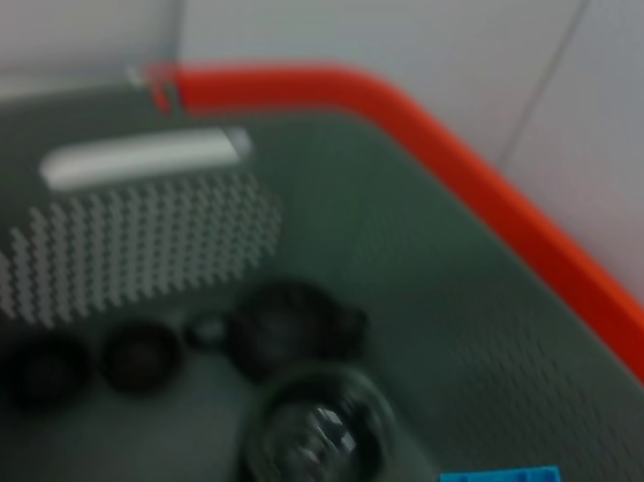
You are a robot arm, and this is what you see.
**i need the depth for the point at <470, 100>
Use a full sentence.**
The point at <470, 100> lies at roughly 406 mm from the camera.

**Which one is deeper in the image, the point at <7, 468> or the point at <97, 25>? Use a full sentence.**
Of the point at <97, 25> and the point at <7, 468>, the more distant from the viewpoint is the point at <97, 25>.

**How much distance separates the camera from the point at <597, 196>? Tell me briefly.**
The scene depth at the point at <597, 196> is 349 mm.

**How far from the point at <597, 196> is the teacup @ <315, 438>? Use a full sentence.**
The distance of the teacup @ <315, 438> from the point at <597, 196> is about 186 mm.

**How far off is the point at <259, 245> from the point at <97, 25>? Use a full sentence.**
The real-world distance between the point at <97, 25> and the point at <259, 245> is approximately 312 mm.

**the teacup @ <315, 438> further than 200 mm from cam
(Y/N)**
Y.

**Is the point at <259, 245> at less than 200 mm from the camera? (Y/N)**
N.

